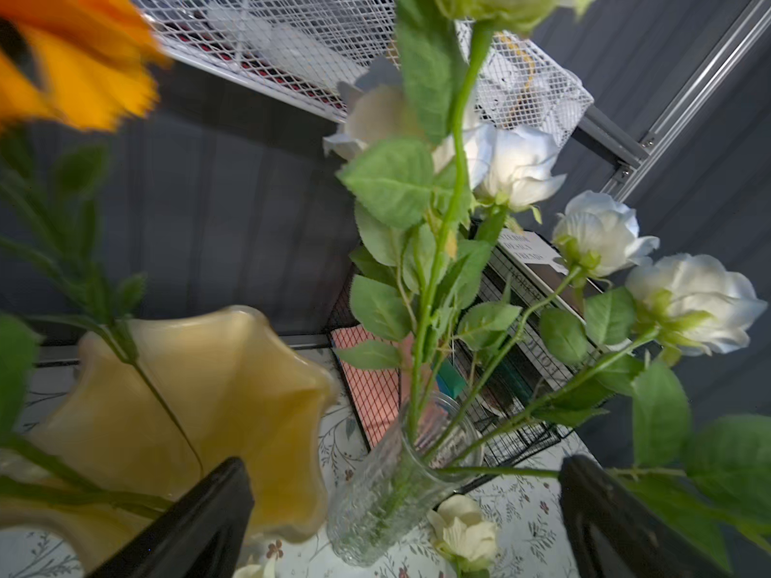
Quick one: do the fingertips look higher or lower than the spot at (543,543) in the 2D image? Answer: higher
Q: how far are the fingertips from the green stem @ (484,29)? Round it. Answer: 14 cm
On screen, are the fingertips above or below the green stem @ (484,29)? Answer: below
